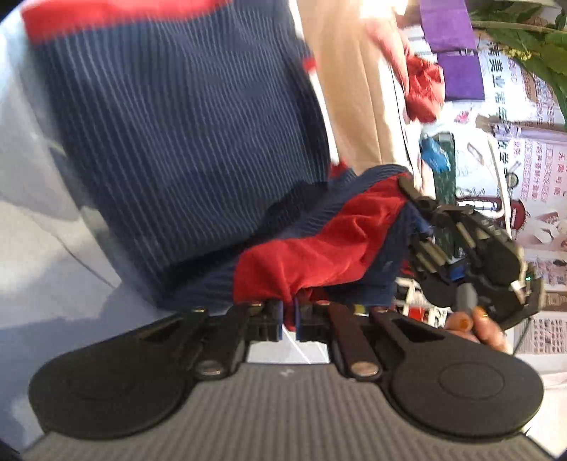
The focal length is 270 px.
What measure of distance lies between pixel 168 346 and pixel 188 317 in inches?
0.88

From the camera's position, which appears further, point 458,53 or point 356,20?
point 458,53

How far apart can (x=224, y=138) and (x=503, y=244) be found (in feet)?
0.769

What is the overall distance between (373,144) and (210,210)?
0.823 metres

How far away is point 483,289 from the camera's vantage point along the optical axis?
7.40 inches

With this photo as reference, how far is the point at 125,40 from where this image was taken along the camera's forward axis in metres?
0.088

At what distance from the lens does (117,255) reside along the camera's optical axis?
0.389 feet

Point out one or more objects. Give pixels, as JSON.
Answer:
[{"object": "navy striped garment", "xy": [184, 142]}]

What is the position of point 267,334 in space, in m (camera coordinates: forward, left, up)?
(0.096, 0.009, -0.042)

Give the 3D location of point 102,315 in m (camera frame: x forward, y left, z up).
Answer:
(0.109, 0.100, -0.048)

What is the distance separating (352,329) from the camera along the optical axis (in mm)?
80

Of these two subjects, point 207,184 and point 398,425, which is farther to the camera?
point 207,184

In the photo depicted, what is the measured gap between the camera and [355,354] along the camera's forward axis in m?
0.065

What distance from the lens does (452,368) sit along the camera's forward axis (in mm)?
51

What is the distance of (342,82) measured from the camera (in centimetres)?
76.6

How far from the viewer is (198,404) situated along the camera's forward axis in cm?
4.5

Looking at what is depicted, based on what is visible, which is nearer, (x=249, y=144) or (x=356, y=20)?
(x=249, y=144)

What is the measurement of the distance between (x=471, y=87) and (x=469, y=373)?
167.9 centimetres
